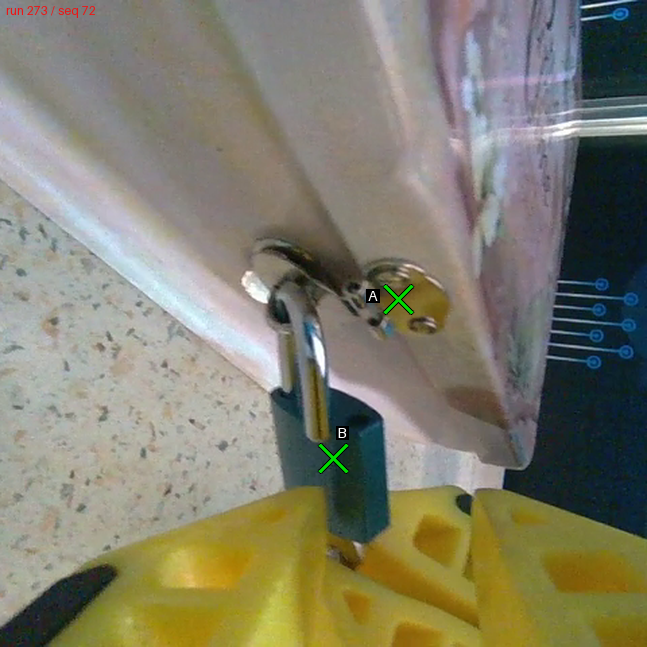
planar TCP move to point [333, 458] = Left: 1.2 centimeters, up: 0.7 centimeters
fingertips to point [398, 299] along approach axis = 1.1 centimeters
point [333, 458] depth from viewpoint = 9.6 centimeters
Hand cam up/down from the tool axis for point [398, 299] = Up
